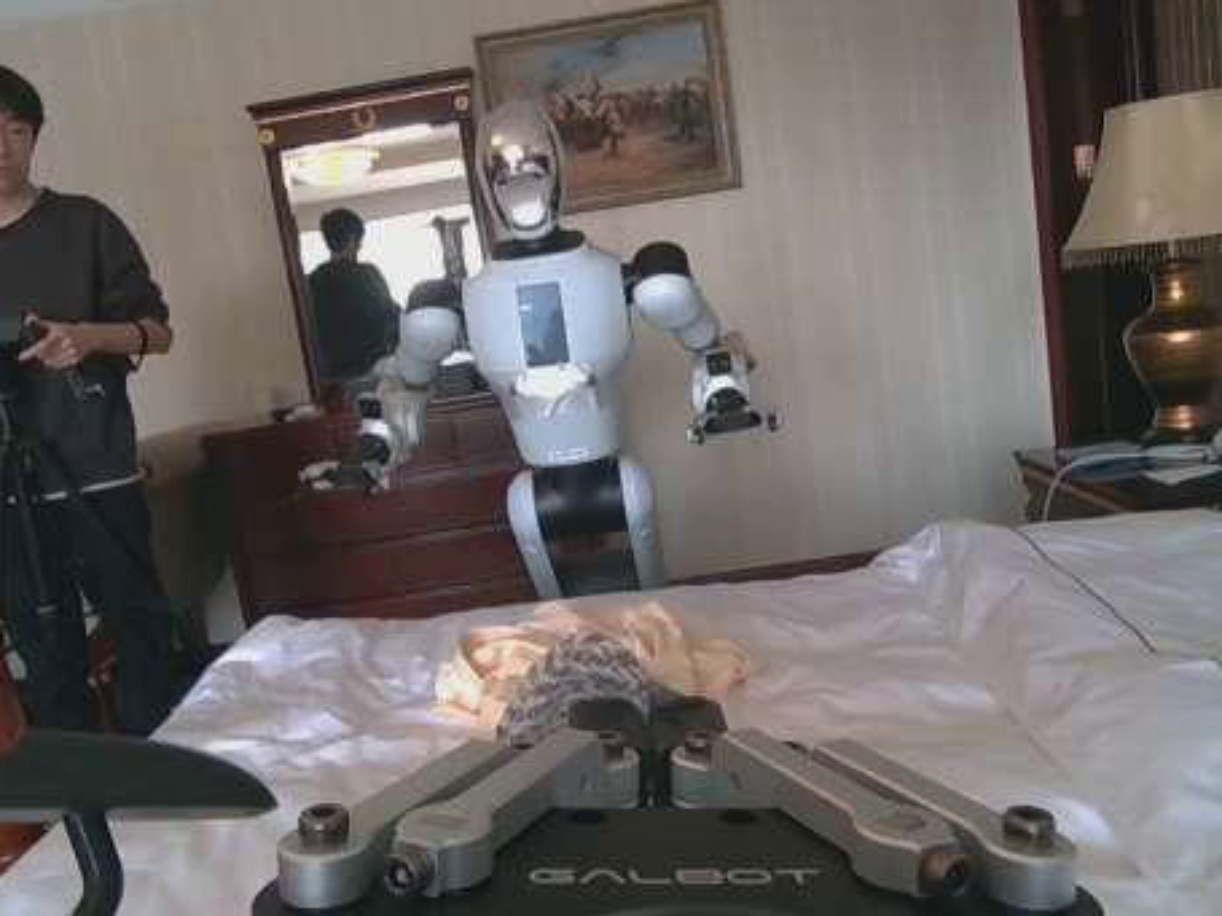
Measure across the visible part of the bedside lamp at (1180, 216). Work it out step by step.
Physical size ≈ 58.3 cm
Edges: (1133, 367), (1220, 91)
Apparent size = √((1220 - 1133)² + (367 - 91)²) = 289 px
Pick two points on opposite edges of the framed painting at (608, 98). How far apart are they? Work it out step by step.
Physical size ≈ 60.4 cm
Edges: (595, 16), (625, 202)
Apparent size = √((625 - 595)² + (202 - 16)²) = 188 px
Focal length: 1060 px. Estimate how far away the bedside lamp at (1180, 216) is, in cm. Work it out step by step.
Depth = focal length × physical size / apparent size = 1060 × 58.3 / 289 = 213.8 cm
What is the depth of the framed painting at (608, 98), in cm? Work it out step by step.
Depth = focal length × physical size / apparent size = 1060 × 60.4 / 188 = 340.6 cm
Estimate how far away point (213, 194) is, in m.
3.571
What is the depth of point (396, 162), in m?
3.483
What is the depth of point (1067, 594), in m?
1.242
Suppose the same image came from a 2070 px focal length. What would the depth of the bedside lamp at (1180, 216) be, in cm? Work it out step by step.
Depth = focal length × physical size / apparent size = 2070 × 58.3 / 289 = 417.6 cm
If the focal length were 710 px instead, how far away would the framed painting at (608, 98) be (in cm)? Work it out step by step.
Depth = focal length × physical size / apparent size = 710 × 60.4 / 188 = 228.1 cm
